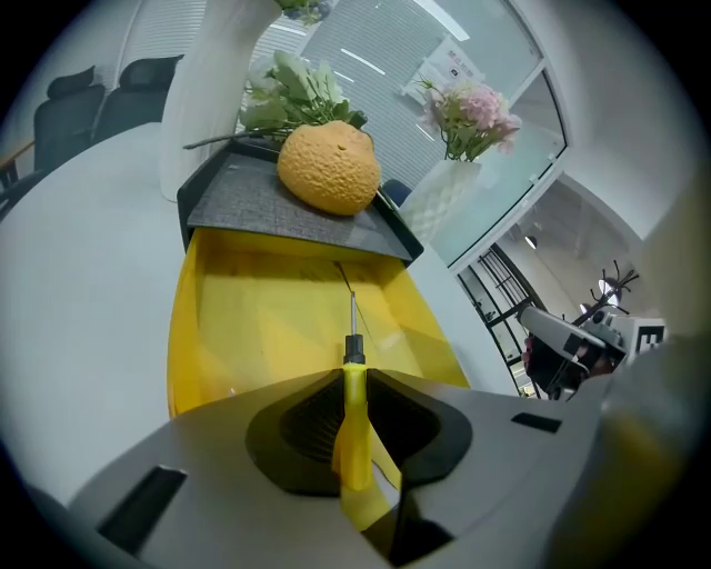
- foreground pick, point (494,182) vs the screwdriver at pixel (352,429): The screwdriver at pixel (352,429)
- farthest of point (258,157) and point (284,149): Point (258,157)
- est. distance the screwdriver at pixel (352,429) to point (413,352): 100 mm
